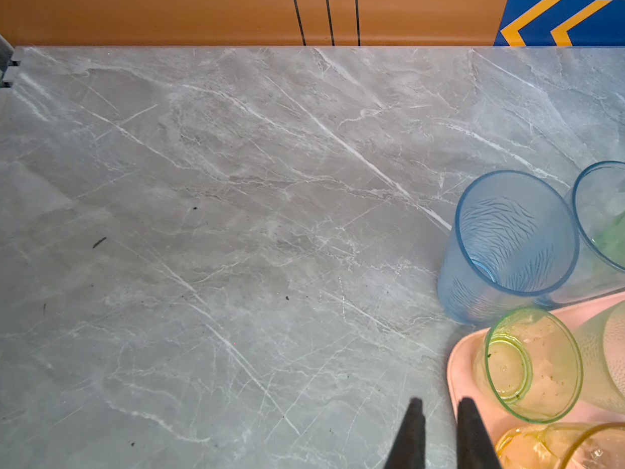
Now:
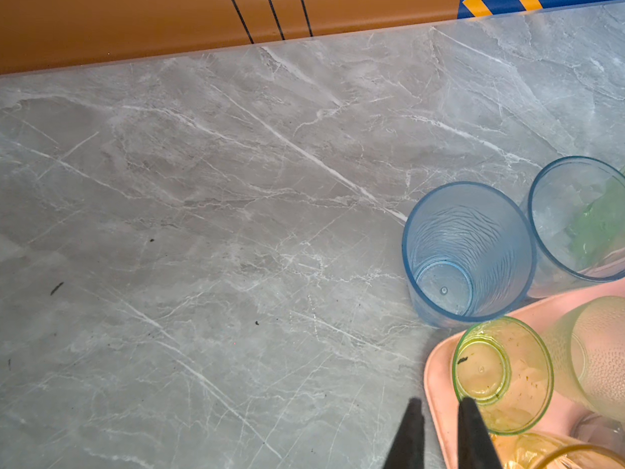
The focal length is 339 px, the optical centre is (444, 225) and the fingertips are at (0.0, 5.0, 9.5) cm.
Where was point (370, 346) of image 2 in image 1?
[395, 333]
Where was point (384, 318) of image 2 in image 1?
[410, 308]
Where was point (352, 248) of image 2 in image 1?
[384, 238]
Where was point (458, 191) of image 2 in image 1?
[504, 180]
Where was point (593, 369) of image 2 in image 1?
out of view
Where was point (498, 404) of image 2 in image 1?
[520, 402]
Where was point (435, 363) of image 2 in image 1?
[458, 357]
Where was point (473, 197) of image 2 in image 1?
[518, 187]
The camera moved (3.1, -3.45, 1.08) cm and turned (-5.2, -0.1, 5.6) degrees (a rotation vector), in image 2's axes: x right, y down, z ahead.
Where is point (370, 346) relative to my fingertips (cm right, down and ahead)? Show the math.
In image 1: (395, 333)
Lens distortion: small
With the camera's turn undone = (395, 333) rotated by (5.2, 0.1, -5.6) degrees = (406, 304)
Disparity in y = 304 - 346 = -42 px
Pixels from centre = 304 - 225 = 79 px
Depth = (focal length · move down - pixels from centre · move ahead) / disparity = (339 · (-3.45) - 79 · 1.08) / (-42) = (-1169.55 - 85.32) / (-42) = -1254.87 / (-42) = 29.9 cm
Right of the camera ≈ -6.5 cm
Down from the camera ≈ 10.0 cm
Offset = (right, down, depth) - fingertips = (-6.5, 10.0, 29.9) - (0.0, 5.0, 9.5) = (-6.5, 5.0, 20.4) cm
Between the fingers? no
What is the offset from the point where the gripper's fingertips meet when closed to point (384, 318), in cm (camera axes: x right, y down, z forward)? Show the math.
In image 1: (410, 308)
Lens distortion: small
With the camera's turn undone = (410, 308) rotated by (5.2, 0.1, -5.6) degrees = (418, 279)
Disparity in y = 279 - 318 = -39 px
Pixels from centre = 279 - 225 = 54 px
Depth = (focal length · move down - pixels from centre · move ahead) / disparity = (339 · (-3.45) - 54 · 1.08) / (-39) = (-1169.55 - 58.32) / (-39) = -1227.87 / (-39) = 31.5 cm
Right of the camera ≈ -5.5 cm
Down from the camera ≈ 8.1 cm
Offset = (right, down, depth) - fingertips = (-5.5, 8.1, 31.5) - (0.0, 5.0, 9.5) = (-5.5, 3.1, 22.0) cm
Between the fingers? no
